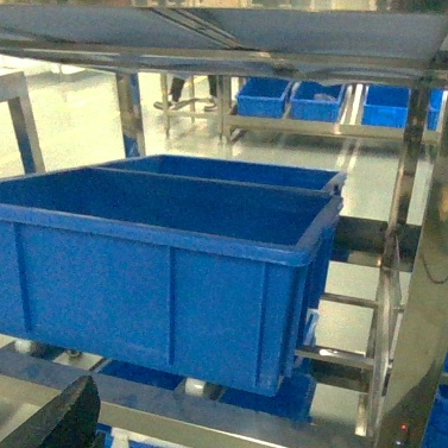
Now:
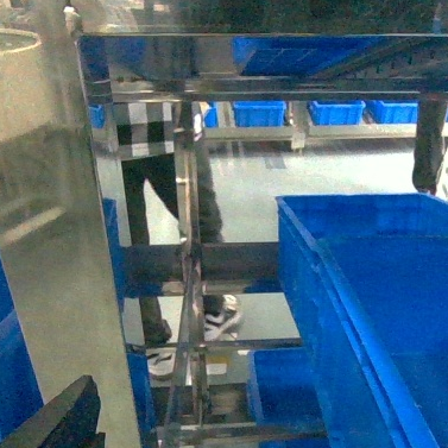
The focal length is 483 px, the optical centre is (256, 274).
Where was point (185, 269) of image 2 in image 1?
[390, 243]
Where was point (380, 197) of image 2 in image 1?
out of view
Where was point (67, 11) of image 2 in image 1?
out of view
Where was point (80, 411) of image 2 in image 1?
on the gripper
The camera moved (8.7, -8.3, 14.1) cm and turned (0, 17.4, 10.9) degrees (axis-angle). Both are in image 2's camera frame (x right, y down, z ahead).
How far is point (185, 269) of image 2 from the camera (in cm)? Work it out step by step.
Match in image 1: (390, 243)
Lens distortion: small
Without the rotation = (390, 243) rotated by (0, -17.4, -10.9) degrees = (233, 234)
Disparity in x = 233 − 185 = 48 px
Pixels from centre = 233 − 256 = -23 px
Depth = (focal length × move right − pixels from centre × move ahead) ÷ disparity = (483 × 8.7 − (-23) × 14.1) ÷ 48 = (4202.1 − (-324.3)) ÷ 48 = 4526.4 ÷ 48 = 94.3 cm
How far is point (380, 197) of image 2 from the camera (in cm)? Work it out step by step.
Match in image 1: out of view, so can't triangulate
Depth by eye ≈ 100.6 cm
